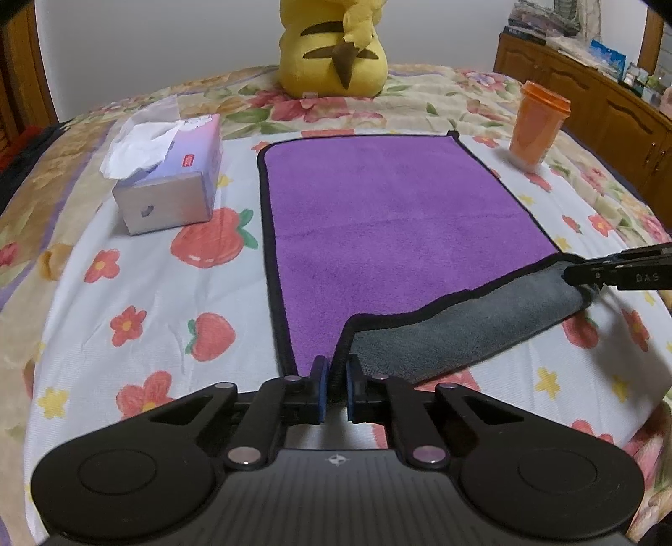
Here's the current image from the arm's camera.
Locate the stuffed toy with one point.
(332,46)
Find the tissue box and give the pixel.
(168,175)
At which pixel can you see a purple towel, and how far away, in inches?
(400,219), 11 inches
